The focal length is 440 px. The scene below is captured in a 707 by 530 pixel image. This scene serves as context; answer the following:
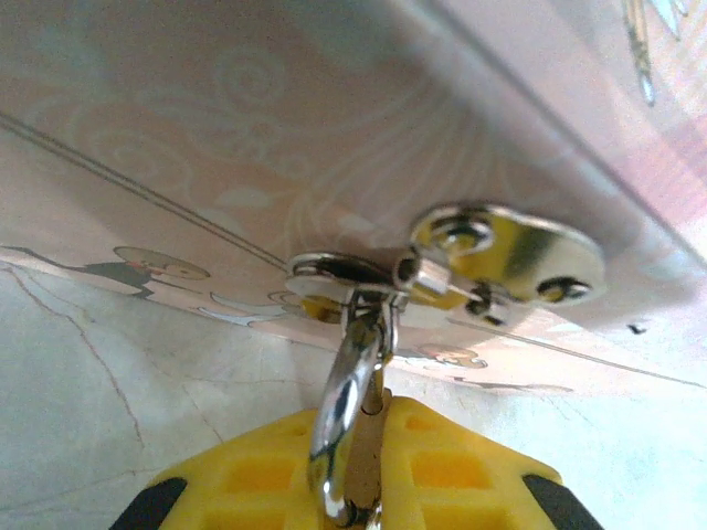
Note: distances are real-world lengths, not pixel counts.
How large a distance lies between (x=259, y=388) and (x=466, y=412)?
0.076 m

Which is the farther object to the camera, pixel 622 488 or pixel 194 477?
pixel 622 488

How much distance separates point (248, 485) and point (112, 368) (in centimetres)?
3.6

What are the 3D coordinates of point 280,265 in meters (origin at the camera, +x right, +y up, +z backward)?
(-0.009, 0.000, -0.057)

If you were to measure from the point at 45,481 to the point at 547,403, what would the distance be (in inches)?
6.60

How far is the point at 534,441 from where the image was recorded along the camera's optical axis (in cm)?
16.3

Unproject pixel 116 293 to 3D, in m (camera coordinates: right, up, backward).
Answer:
(-0.047, -0.005, -0.087)

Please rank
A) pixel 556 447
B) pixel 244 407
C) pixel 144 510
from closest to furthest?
pixel 144 510 < pixel 244 407 < pixel 556 447

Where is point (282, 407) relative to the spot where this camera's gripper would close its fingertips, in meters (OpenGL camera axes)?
(-0.016, 0.001, -0.011)

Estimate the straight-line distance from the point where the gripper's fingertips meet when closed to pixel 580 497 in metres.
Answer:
0.138

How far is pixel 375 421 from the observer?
3.38 inches

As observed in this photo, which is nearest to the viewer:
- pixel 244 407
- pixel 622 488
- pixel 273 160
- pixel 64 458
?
pixel 273 160

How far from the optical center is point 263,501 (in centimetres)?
5.8

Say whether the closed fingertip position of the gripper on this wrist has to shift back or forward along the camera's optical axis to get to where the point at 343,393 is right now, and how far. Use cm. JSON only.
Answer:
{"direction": "back", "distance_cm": 3.3}

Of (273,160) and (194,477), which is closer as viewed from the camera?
(273,160)

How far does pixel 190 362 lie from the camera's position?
3.66 inches

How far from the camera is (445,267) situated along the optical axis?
4.7 cm

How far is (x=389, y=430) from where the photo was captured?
0.078 meters

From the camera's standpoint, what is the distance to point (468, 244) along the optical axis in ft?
0.134

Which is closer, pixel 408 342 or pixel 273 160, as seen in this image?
pixel 273 160

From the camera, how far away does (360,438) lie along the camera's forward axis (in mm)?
83

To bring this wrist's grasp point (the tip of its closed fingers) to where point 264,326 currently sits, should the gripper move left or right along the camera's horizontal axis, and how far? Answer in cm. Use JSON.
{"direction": "left", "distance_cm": 2.0}

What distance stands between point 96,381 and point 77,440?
0.034ft

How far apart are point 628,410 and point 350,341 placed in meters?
0.222

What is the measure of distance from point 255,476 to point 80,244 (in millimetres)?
45

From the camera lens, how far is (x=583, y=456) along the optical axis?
183 millimetres

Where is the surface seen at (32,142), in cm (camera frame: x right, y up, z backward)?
(-2.8, 1.1, -3.8)
